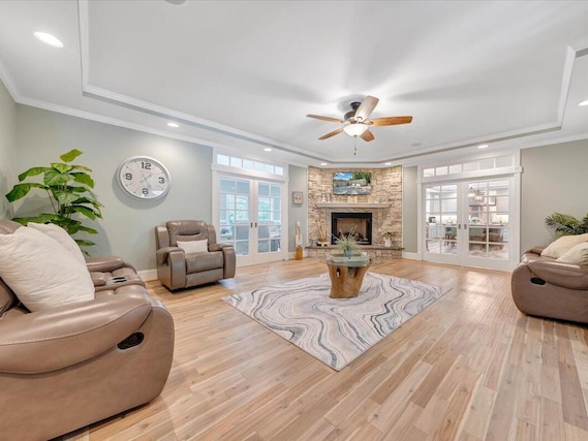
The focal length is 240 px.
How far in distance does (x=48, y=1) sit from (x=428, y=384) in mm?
3543

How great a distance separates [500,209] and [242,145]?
523cm

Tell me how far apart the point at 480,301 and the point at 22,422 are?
4.00 meters

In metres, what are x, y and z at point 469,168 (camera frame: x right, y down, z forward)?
(3.79, -1.11, 5.03)

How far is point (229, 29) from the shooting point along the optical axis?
2.01 metres

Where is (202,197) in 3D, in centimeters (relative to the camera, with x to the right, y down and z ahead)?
(-169, -42, 462)

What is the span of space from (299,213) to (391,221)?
7.84 feet

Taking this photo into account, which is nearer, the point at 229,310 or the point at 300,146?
the point at 229,310

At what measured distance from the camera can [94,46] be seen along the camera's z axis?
2246 millimetres

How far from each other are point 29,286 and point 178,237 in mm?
2765

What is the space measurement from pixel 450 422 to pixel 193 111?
4.13 metres

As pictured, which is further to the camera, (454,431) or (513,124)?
(513,124)

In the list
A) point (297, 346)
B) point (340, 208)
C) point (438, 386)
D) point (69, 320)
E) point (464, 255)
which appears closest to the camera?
point (69, 320)

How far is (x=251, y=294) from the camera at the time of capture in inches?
130

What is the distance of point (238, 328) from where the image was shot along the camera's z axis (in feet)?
7.77

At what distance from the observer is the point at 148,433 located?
127 cm

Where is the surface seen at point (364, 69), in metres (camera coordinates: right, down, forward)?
(0.72, -1.52, 2.42)

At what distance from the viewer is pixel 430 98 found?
2.97 metres

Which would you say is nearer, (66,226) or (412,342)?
(412,342)

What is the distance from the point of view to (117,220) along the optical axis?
3813 mm

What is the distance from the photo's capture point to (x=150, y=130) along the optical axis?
4.04m

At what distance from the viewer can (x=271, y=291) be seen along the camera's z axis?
3.41 meters

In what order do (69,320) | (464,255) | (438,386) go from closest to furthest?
(69,320) < (438,386) < (464,255)
